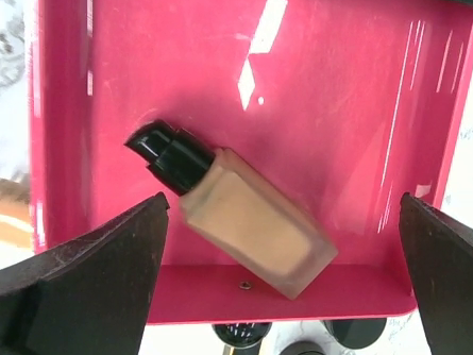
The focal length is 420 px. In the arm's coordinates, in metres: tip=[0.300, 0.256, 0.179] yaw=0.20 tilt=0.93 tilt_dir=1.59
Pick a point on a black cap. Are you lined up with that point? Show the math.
Black cap: pixel (181, 163)
Where the gripper would land, going straight down: (266, 200)
Offset right in the image ~ -0.035 m
Offset up in the image ~ 0.016 m
Image right, in the arm's axes = (cos(yaw), sin(yaw)) = (cos(0.20), sin(0.20)) = (0.980, 0.199)
Image up, in the arm's axes = (-sin(yaw), cos(yaw)) = (-0.199, 0.980)
Move = offset right * image right + offset up * image up = -0.035 * (0.980, 0.199) + 0.016 * (-0.199, 0.980) = (-0.037, 0.009) m
Target = tip + move = (0.300, 0.256) + (-0.037, 0.009) = (0.263, 0.265) m
Distance to move = sqrt((-0.037)**2 + 0.009**2) = 0.038 m
Lined up (within 0.02 m)? 0.038 >= 0.02, so no
